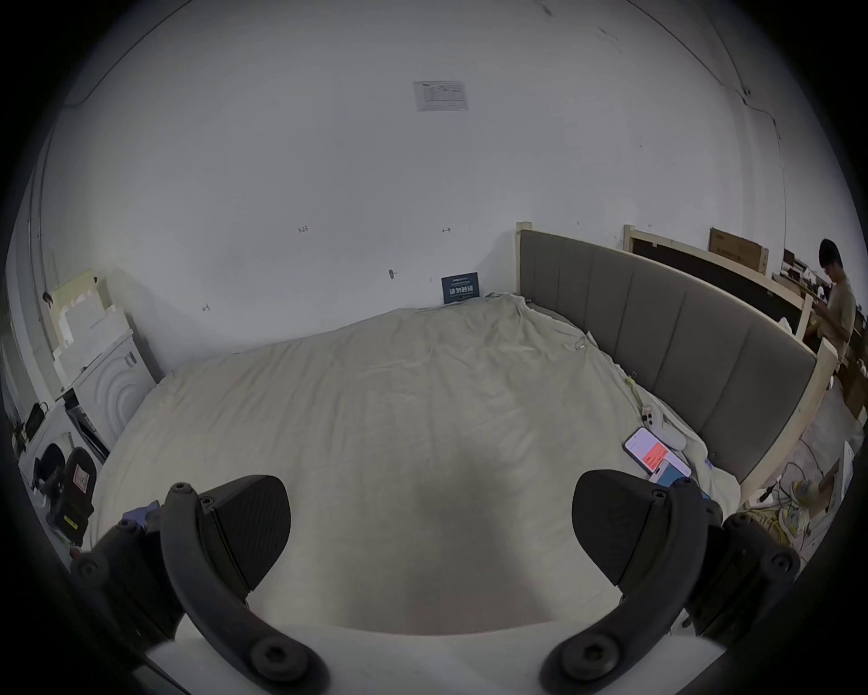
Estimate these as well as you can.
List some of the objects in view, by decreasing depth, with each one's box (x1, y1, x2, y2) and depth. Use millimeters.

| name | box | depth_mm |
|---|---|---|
| dark blue box | [441, 272, 480, 304] | 1198 |
| smartphone | [623, 427, 677, 475] | 377 |

